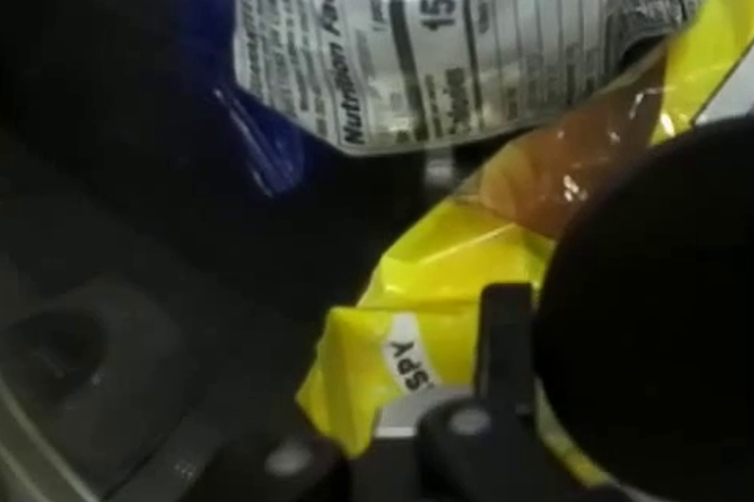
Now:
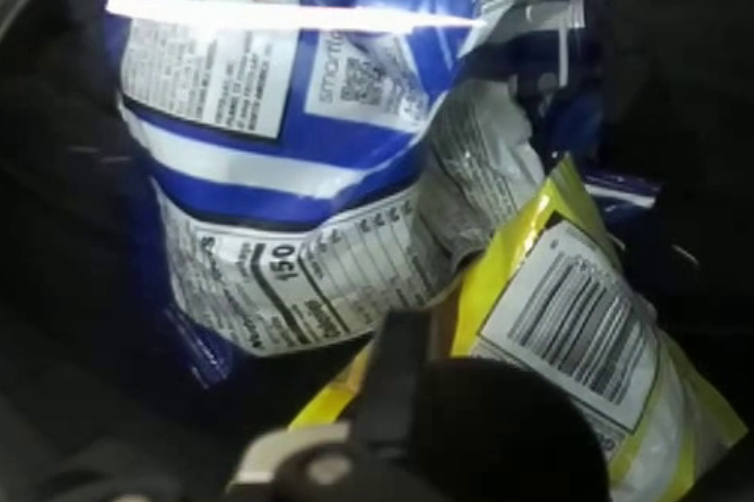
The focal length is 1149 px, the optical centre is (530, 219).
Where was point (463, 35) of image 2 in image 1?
out of view
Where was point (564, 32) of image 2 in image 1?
out of view
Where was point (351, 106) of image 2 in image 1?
out of view
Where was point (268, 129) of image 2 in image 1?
out of view
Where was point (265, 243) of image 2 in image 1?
out of view
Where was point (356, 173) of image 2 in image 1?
out of view
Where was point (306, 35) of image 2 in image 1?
out of view
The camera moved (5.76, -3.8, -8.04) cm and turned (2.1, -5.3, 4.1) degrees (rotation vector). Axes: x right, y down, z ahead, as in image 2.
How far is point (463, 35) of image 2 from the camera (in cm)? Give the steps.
In image 1: out of view, so can't triangulate
Estimated depth ≈ 26.4 cm
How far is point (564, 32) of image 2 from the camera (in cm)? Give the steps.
In image 1: out of view, so can't triangulate
Estimated depth ≈ 28.7 cm
